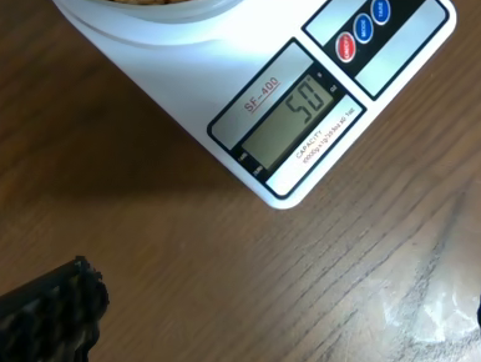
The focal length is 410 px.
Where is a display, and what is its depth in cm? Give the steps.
Pixel: (308, 102)
Endpoints: (255, 158), (321, 87)
Size in pixels = √((321 - 255)² + (158 - 87)²) = 97 px
True size ≈ 5.1 cm
Distance from the camera = focal length · true size / size in pixels = 410 · 5.1 / 97 = 21.6 cm
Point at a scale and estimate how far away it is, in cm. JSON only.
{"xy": [277, 89], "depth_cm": 21.2}
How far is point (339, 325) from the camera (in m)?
0.224
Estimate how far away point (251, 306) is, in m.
0.221
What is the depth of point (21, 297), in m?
0.072
